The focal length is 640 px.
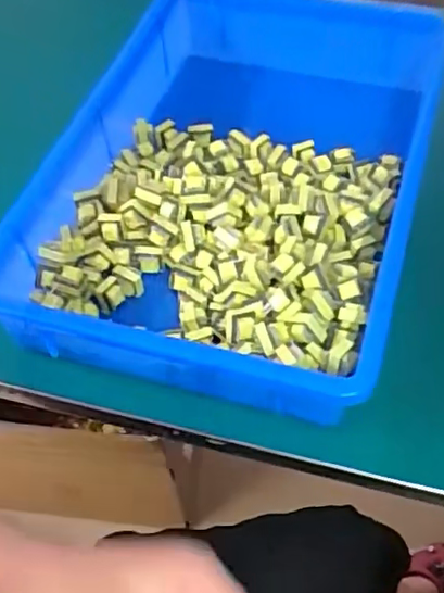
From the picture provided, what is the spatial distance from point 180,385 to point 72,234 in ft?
0.443

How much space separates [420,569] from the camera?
2.904ft

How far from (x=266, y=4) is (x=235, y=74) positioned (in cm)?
6.6

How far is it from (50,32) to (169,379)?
0.636 m

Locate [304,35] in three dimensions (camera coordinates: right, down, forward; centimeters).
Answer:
(7.1, -21.9, 58.1)

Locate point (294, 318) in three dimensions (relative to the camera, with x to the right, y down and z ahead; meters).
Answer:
(0.042, 0.014, 0.371)

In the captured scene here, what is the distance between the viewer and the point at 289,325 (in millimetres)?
372

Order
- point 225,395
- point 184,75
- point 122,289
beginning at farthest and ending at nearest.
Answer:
point 184,75 > point 122,289 > point 225,395

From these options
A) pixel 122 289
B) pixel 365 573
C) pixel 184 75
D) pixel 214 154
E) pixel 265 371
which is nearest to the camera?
pixel 265 371

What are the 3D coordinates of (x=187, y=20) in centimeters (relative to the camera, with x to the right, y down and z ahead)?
(-3.0, -23.8, 59.9)

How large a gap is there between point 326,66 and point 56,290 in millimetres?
318

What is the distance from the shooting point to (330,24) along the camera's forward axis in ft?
1.868

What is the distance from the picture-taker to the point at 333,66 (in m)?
0.579

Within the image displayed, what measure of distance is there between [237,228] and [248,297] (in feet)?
0.195

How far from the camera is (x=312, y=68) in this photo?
58.6 centimetres

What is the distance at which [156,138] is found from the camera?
0.519 meters

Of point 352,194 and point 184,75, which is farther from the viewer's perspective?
point 184,75

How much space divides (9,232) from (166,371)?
5.39 inches

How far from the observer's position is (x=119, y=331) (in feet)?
1.161

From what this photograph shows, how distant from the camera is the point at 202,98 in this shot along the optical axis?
2.142 feet

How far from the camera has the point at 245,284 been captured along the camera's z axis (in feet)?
1.331

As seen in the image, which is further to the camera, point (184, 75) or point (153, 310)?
point (184, 75)

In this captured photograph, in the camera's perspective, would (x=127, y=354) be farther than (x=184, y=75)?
No
